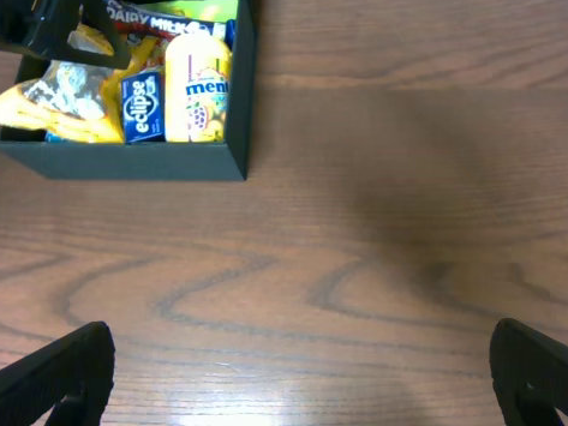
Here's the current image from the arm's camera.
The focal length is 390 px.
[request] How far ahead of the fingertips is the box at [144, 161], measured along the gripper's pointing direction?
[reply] About 0.26 m.
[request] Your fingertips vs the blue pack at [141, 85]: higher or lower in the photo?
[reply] Lower.
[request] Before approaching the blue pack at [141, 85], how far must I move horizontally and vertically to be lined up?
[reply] Left by 0.14 m, up by 0.03 m.
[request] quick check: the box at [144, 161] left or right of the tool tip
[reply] Left.
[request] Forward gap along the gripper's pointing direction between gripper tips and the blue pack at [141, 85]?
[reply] About 0.30 m.
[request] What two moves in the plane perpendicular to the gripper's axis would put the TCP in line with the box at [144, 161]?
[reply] Left by 0.14 m, down by 0.03 m.
